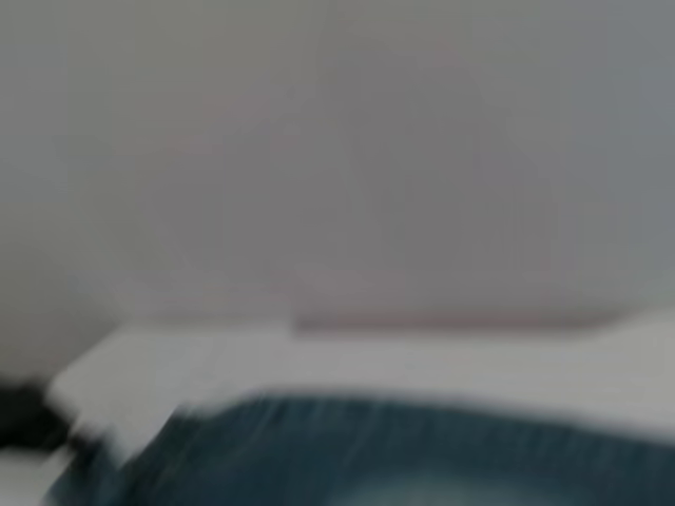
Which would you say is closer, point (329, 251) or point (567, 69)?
point (567, 69)

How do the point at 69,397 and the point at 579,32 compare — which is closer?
the point at 579,32

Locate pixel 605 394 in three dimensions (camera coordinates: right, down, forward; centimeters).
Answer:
(17.2, 9.2, 42.3)

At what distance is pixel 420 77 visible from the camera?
0.45 metres

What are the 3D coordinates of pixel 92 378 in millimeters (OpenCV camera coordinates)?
(-318, 158, 814)

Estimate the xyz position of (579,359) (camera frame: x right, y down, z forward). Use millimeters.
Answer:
(168, 76, 460)

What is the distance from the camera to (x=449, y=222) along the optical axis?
1.695 ft

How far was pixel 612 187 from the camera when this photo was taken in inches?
17.15

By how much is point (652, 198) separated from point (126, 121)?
18.44 inches

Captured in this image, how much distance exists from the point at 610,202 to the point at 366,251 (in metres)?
0.21

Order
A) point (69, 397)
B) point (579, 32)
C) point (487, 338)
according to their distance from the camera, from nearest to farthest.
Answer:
point (579, 32), point (487, 338), point (69, 397)

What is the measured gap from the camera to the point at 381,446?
0.47 m

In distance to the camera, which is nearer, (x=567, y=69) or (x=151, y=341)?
(x=567, y=69)

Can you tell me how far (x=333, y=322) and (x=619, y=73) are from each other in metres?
0.37

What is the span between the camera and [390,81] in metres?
0.46

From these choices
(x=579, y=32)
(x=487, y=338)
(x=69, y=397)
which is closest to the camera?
(x=579, y=32)

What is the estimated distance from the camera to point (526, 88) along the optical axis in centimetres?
42.1

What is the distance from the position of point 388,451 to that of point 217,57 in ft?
1.11

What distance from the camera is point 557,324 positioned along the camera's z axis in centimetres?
52.2

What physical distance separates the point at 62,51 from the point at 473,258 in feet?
1.40

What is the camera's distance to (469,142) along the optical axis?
0.46 metres

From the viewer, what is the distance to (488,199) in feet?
1.60

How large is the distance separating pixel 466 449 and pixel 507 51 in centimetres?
26.4
